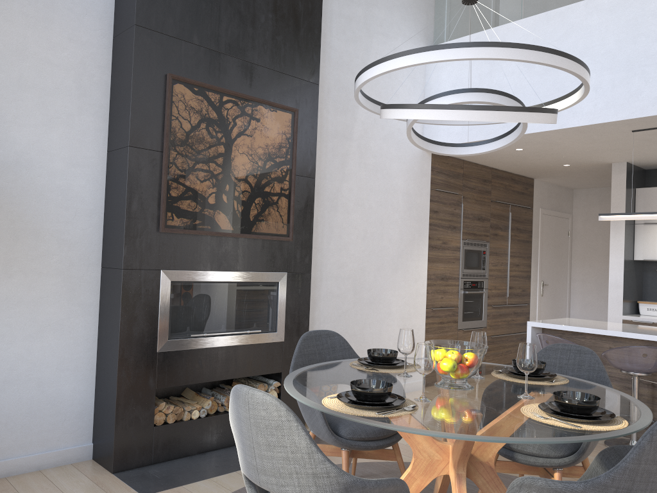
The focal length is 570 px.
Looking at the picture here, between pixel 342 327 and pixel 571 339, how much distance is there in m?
1.97

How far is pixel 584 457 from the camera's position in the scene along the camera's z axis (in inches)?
106

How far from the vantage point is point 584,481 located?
5.62ft

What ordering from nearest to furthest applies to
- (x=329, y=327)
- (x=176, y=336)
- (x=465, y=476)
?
1. (x=465, y=476)
2. (x=176, y=336)
3. (x=329, y=327)

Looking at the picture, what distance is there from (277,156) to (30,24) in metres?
1.72

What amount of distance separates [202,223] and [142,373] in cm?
101

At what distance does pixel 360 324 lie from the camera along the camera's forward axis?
17.2 ft

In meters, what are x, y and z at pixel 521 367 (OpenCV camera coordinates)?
(0.79, 0.49, 2.32)

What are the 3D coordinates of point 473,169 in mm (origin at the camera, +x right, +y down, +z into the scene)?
(1666, -886, 6522)

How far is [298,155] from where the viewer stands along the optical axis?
4298 millimetres

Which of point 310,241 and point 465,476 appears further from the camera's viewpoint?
point 310,241

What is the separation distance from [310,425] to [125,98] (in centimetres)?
221

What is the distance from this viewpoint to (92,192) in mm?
3568

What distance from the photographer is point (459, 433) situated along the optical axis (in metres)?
1.80

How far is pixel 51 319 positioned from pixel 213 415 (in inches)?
47.5

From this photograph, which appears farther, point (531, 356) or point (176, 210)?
point (176, 210)

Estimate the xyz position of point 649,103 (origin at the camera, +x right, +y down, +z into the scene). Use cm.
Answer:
(244, -108, 432)

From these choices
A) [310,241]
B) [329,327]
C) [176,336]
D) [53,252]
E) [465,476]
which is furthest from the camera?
[329,327]

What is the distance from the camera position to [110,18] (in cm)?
363

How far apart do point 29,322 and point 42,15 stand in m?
1.81

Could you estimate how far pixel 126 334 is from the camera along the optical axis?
3394mm

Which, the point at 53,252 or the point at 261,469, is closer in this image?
the point at 261,469

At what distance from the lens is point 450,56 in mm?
2066
